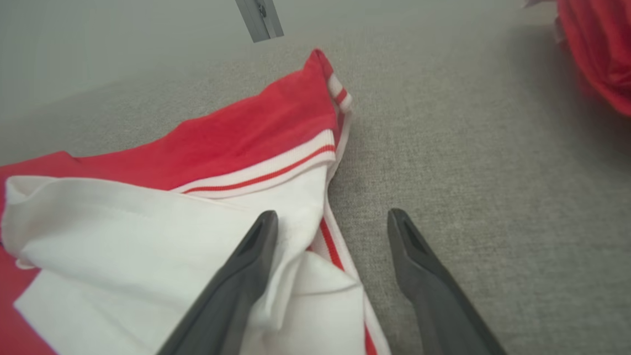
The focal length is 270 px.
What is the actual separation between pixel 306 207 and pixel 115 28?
0.776 meters

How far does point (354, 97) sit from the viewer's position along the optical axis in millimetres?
183

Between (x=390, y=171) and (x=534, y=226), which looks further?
(x=390, y=171)

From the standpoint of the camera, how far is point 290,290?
0.302 feet

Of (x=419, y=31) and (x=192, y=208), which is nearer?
(x=192, y=208)

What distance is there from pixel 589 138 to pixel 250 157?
0.159 metres

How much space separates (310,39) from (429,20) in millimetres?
112

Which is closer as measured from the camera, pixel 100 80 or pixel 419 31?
pixel 419 31

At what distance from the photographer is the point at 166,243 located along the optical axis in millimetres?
121

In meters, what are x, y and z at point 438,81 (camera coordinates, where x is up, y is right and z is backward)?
(0.061, 0.077, -0.171)

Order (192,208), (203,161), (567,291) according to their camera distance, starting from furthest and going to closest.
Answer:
(203,161)
(192,208)
(567,291)

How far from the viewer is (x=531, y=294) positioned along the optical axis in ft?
0.282

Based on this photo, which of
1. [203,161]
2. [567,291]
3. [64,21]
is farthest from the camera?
[64,21]

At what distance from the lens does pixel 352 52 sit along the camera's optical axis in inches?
9.27

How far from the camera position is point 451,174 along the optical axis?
123 millimetres

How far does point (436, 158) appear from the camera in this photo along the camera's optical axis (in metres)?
0.132

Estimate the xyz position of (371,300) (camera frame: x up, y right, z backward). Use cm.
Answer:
(-4.6, 2.1, -9.9)

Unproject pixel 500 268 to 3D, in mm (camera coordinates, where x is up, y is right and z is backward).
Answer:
(-33, 68, -94)

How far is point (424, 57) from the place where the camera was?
19.6 centimetres

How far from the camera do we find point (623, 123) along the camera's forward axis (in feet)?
0.375

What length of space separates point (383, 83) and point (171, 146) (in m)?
0.140

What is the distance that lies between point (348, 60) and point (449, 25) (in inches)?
3.54

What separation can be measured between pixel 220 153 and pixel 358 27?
21.3 centimetres
